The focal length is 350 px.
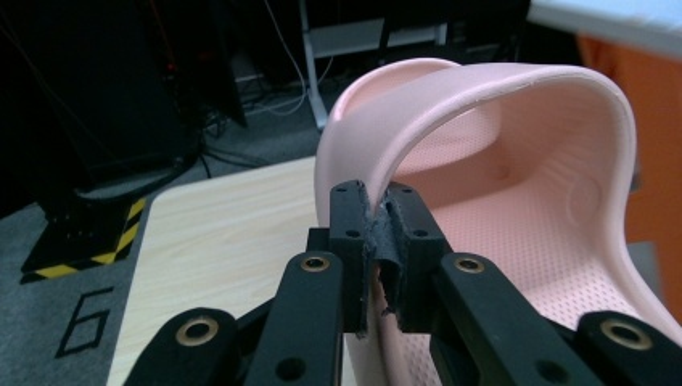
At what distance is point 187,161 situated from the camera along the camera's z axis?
1.60m

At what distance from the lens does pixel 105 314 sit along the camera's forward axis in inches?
40.48

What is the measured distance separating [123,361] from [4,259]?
144.2 centimetres

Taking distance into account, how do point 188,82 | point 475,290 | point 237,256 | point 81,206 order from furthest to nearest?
point 188,82, point 81,206, point 237,256, point 475,290

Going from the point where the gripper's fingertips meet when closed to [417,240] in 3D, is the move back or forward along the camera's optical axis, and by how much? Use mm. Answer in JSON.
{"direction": "back", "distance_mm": 38}

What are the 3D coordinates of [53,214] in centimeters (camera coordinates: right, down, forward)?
(-101.0, 7.5, 121.6)

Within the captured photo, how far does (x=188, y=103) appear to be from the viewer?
1.85 m

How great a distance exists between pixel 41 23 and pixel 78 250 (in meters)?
0.76

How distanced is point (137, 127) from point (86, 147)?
0.20 meters

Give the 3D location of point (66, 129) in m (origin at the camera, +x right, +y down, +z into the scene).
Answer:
(-1.035, -0.241, 1.305)

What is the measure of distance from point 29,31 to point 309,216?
53.13 inches

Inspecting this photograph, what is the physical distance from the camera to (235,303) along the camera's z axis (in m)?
0.28

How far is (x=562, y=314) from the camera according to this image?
14.6 cm

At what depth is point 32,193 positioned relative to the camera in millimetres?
1150

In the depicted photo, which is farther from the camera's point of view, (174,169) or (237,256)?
(174,169)

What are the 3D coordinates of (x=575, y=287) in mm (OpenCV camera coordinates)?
(105, 42, 155)

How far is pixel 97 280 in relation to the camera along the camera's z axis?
1.13m

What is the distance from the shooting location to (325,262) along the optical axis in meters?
0.07

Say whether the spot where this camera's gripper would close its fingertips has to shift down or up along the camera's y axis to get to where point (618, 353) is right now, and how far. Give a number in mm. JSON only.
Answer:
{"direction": "down", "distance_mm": 17}

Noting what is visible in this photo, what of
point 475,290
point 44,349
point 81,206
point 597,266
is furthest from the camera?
point 81,206

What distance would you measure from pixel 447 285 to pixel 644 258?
0.29 metres

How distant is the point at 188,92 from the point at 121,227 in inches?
34.60

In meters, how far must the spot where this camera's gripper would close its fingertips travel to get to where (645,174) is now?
0.19

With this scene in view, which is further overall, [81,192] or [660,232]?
[81,192]

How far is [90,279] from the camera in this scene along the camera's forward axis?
1137 millimetres

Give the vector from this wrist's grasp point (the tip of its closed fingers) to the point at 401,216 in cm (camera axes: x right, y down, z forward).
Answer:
(0.5, -0.2, -2.7)

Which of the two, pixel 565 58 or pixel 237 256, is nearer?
pixel 237 256
